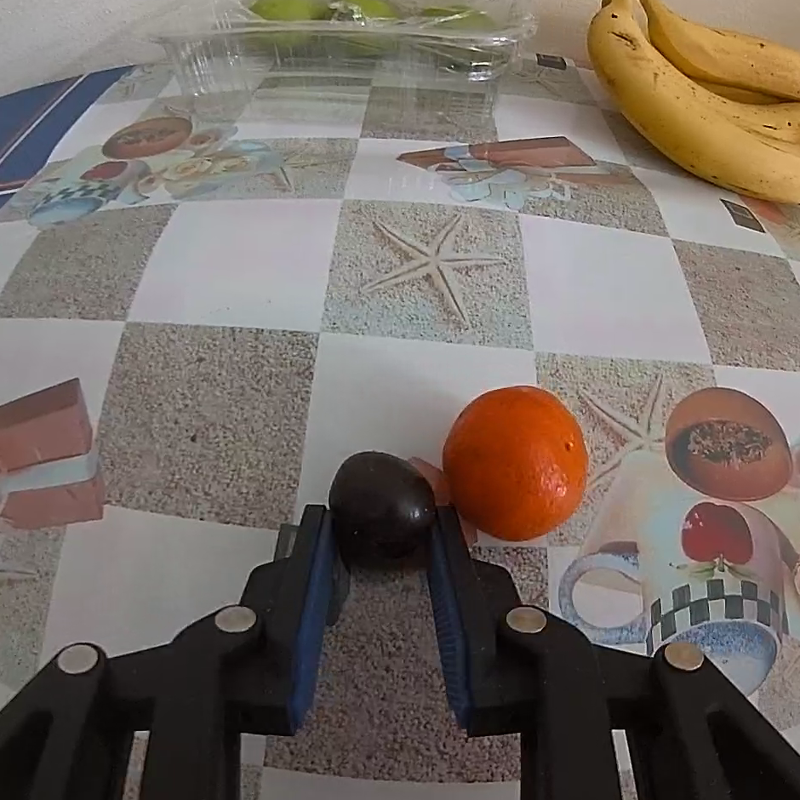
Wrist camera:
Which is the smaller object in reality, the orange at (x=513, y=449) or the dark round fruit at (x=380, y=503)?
the dark round fruit
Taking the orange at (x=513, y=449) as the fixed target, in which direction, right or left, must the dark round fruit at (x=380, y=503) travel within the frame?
right
